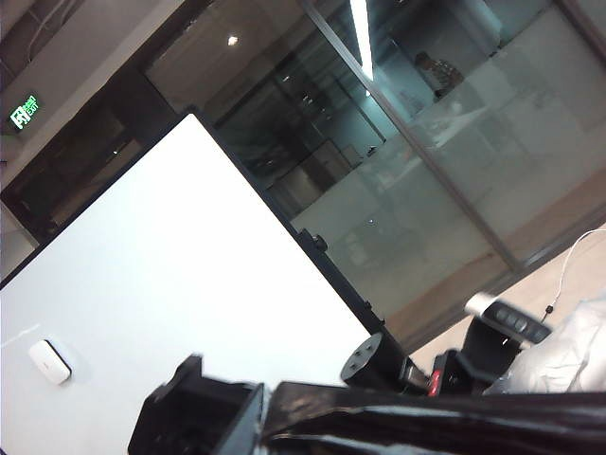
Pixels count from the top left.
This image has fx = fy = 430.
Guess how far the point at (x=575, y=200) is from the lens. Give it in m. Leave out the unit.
2.69
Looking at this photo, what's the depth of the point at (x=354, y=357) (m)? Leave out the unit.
0.45
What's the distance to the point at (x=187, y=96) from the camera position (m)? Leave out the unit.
3.05
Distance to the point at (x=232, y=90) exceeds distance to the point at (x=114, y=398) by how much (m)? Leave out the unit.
1.83
